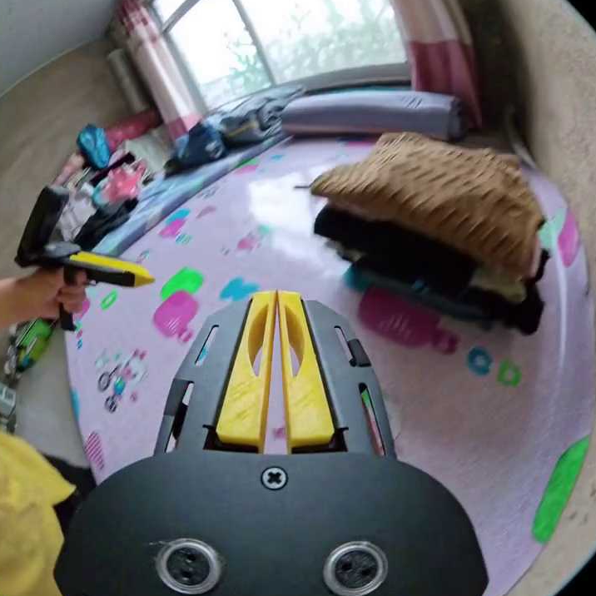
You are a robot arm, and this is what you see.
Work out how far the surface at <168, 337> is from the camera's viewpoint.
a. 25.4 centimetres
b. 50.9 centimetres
b.
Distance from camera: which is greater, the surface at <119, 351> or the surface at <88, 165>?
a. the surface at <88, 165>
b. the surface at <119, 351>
a.
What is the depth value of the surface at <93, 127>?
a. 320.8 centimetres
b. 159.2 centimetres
b.
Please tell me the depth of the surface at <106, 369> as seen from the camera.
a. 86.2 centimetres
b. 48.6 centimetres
b.
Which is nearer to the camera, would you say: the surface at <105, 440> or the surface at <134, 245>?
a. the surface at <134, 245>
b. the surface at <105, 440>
b.
